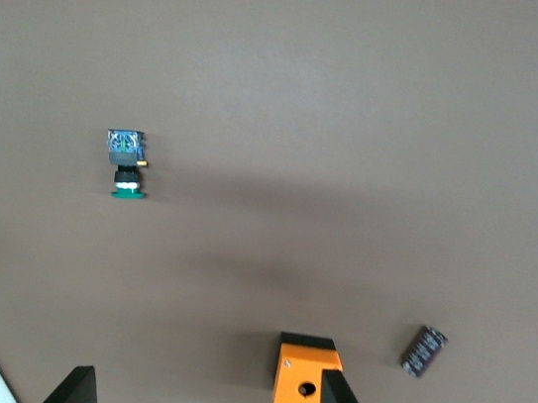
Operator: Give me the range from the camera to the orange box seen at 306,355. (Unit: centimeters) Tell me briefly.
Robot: Roughly 46.4 cm from the viewpoint.
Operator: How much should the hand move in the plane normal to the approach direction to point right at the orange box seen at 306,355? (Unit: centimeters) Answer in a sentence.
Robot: It's 9.7 cm to the right and 11.6 cm down in the gripper's frame.
